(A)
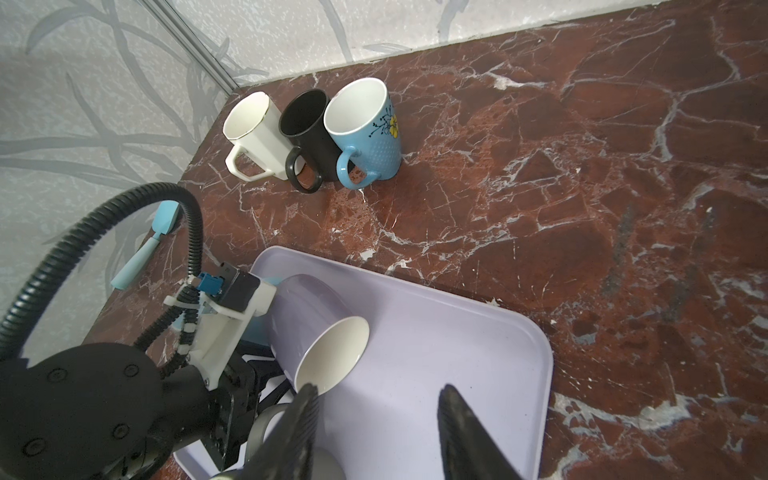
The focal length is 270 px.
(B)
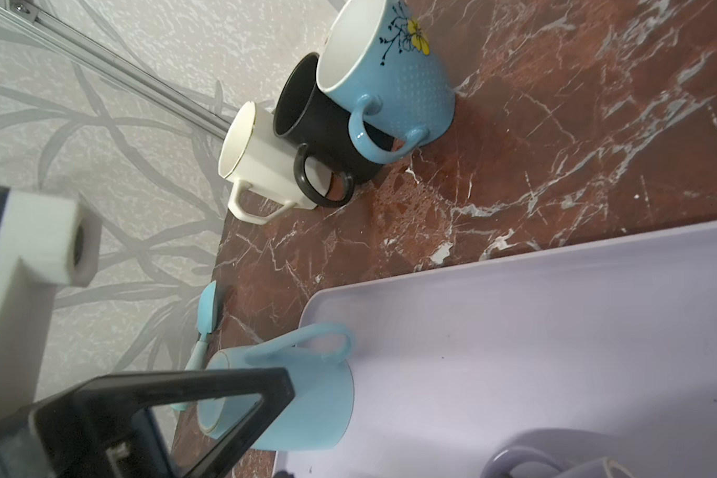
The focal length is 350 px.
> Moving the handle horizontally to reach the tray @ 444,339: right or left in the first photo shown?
Right.
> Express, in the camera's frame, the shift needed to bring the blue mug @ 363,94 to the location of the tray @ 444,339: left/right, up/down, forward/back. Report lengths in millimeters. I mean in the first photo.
Right by 83 millimetres, down by 266 millimetres and back by 68 millimetres.
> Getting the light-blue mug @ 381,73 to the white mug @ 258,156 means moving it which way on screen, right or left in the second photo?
Left.
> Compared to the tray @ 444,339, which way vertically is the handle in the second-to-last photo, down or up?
Up.
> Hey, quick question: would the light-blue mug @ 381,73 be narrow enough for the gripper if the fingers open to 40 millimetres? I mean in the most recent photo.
No.
